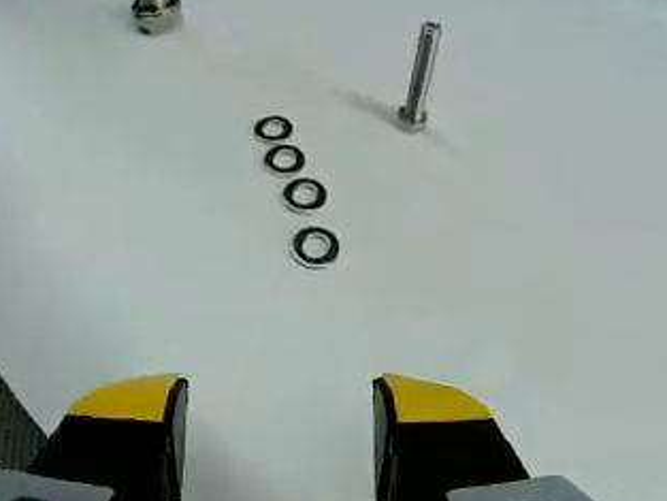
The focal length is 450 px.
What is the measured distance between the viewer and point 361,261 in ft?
0.613

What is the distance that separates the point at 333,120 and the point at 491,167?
86 mm

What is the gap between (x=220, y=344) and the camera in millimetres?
164

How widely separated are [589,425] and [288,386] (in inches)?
4.86

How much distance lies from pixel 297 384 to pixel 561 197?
0.523 feet

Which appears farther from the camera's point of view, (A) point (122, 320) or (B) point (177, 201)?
(B) point (177, 201)

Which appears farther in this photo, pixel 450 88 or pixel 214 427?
pixel 450 88

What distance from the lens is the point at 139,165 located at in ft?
0.673

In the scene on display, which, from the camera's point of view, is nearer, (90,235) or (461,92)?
(90,235)

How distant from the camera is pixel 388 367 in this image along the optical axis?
0.165m

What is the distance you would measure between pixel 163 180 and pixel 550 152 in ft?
0.681

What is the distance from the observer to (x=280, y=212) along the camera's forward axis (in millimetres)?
197

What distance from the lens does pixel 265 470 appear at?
14.1 cm

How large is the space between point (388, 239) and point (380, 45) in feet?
0.487

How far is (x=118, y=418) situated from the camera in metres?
0.083

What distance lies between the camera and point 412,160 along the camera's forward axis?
8.59 inches

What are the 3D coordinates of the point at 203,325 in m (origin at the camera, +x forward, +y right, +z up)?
(0.167, -0.049, -0.030)

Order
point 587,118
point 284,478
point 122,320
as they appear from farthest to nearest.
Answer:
point 587,118 → point 122,320 → point 284,478

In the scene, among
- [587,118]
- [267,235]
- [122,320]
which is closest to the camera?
[122,320]

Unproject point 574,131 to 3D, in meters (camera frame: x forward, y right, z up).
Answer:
(0.241, 0.150, 0.066)

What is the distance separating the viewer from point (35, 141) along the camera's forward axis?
0.689 feet

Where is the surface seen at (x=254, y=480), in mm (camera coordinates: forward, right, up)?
(139, -24, -80)

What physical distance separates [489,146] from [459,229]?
60mm
